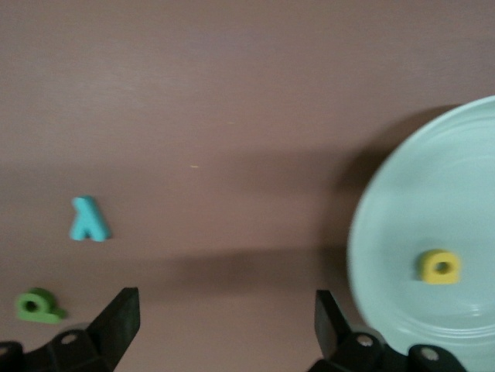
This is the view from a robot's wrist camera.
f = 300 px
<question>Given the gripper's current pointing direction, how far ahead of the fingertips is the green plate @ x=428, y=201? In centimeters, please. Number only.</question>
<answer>5.0</answer>
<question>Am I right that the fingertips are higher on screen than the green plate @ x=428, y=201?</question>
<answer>no</answer>
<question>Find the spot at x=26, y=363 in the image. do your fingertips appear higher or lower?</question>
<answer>higher</answer>
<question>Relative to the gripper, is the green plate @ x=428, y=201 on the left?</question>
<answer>no</answer>
